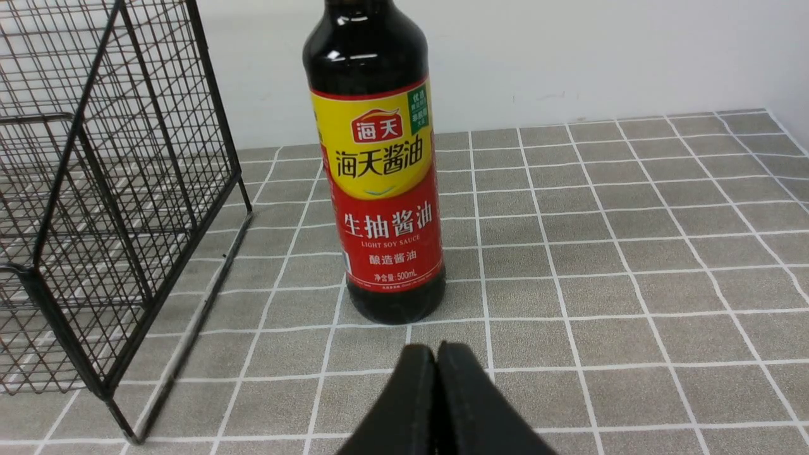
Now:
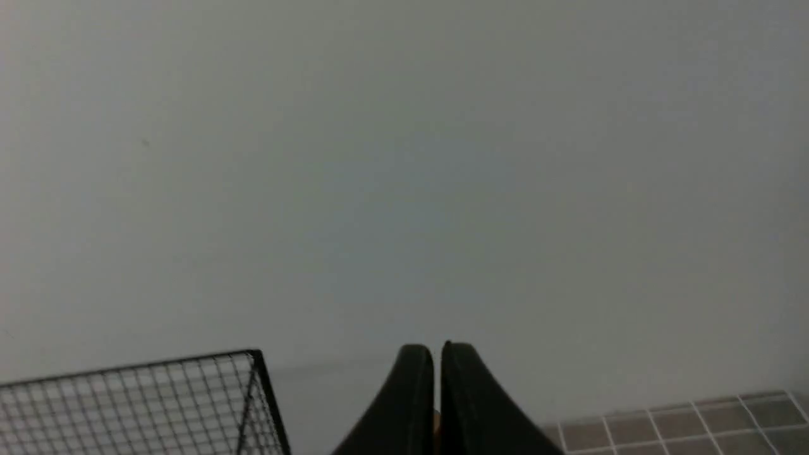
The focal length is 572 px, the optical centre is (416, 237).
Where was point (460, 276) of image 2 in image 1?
out of view
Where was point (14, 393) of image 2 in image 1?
out of view
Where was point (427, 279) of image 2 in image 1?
out of view
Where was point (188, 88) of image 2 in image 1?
out of view
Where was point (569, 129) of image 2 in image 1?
out of view
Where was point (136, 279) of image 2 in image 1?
out of view
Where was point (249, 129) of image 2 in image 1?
out of view
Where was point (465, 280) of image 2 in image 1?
out of view
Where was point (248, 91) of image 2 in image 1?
out of view
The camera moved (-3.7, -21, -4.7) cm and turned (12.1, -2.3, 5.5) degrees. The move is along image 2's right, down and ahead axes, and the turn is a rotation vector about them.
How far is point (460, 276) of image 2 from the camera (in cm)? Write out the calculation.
Same point in image 1: out of view, so can't triangulate
Estimated depth ≈ 57.6 cm
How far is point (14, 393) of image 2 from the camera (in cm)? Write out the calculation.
Same point in image 1: out of view, so can't triangulate
Estimated depth ≈ 63.2 cm
